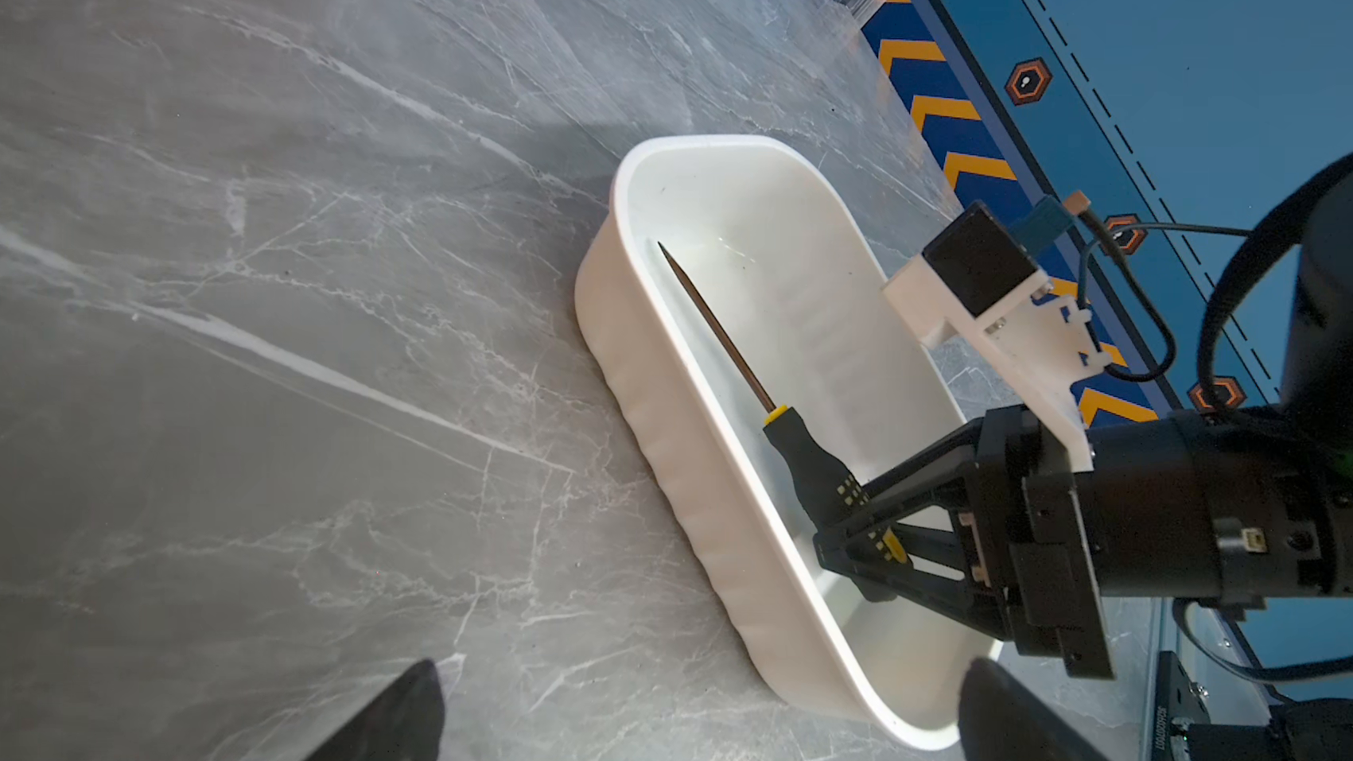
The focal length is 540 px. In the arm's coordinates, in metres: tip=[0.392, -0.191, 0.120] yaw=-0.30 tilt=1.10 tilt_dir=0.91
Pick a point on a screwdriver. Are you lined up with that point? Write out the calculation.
Screwdriver: pixel (828, 489)
Going straight down, the gripper lands at: (508, 708)
Offset right in the image: about 0.122 m
Offset up in the image: about 0.084 m
Image right, in the arm's axes = (cos(yaw), sin(yaw)) = (cos(-0.30), sin(-0.30)) = (0.955, -0.296)
Image up, in the arm's axes = (-sin(yaw), cos(yaw)) = (0.296, 0.955)
Move = offset right * image right + offset up * image up = 0.122 * (0.955, -0.296) + 0.084 * (0.296, 0.955) = (0.141, 0.044) m
Target = tip + move = (0.392, -0.191) + (0.141, 0.044) = (0.533, -0.147) m
Length of the move = sqrt(0.141^2 + 0.044^2) = 0.148 m
Lined up (within 0.02 m)? 0.148 >= 0.02, so no
